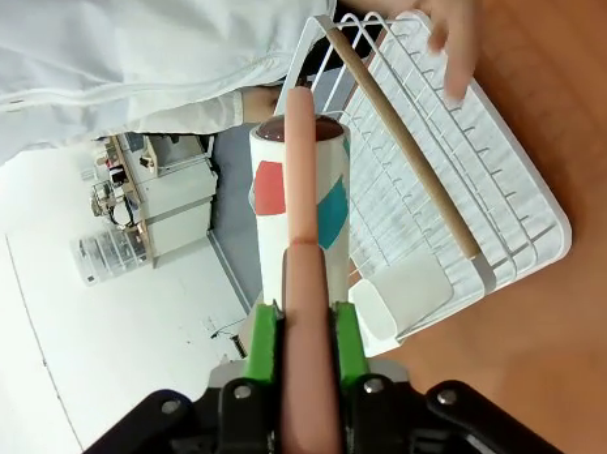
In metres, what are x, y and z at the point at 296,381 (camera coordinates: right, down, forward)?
(-0.002, 0.039, 0.115)

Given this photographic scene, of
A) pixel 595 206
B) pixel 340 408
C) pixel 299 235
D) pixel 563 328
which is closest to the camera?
pixel 340 408

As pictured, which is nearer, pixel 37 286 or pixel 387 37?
pixel 387 37

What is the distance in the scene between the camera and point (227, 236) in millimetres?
5301

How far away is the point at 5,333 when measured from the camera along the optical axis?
4532 mm

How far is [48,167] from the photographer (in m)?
4.659

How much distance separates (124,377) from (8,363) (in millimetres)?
1391

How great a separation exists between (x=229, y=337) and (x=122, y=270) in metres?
1.414

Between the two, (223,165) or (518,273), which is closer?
(518,273)

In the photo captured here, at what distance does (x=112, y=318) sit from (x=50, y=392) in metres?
1.120

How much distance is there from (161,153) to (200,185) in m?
0.530

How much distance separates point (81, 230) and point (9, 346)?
1.628 metres

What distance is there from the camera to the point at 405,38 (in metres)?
0.498

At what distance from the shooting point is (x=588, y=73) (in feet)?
1.112

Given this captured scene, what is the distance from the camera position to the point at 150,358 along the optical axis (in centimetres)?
488.1

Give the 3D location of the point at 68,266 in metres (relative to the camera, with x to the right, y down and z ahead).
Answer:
(-2.714, 0.472, 4.995)

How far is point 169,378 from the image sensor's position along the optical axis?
484.9 cm

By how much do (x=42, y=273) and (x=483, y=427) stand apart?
571.2 centimetres

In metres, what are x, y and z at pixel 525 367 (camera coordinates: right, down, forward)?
(0.284, 0.183, 0.544)

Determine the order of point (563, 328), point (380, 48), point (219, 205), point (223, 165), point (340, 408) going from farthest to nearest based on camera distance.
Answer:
point (219, 205), point (223, 165), point (380, 48), point (563, 328), point (340, 408)

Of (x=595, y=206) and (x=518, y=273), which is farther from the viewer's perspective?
(x=518, y=273)

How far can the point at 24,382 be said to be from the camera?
14.398 ft

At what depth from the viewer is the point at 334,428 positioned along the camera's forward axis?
10.5 centimetres
